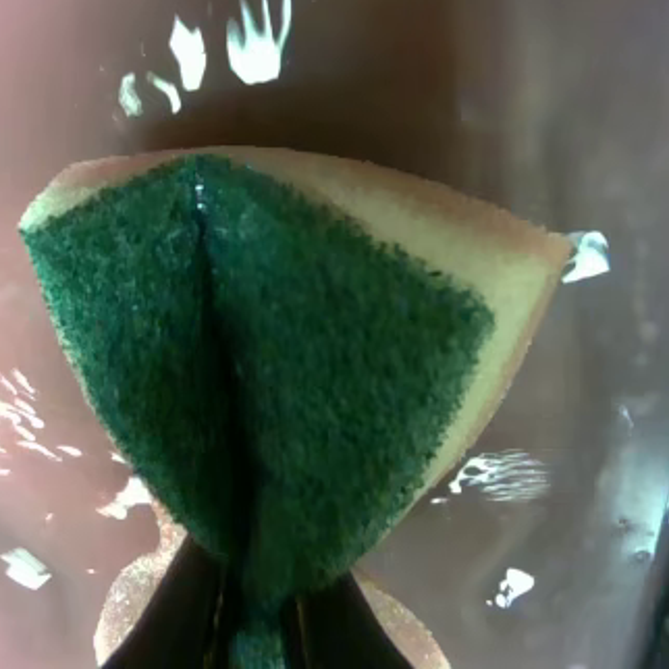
fingers-to-sponge at <296, 298> vertical offset, gripper frame: up by 1.7 inches
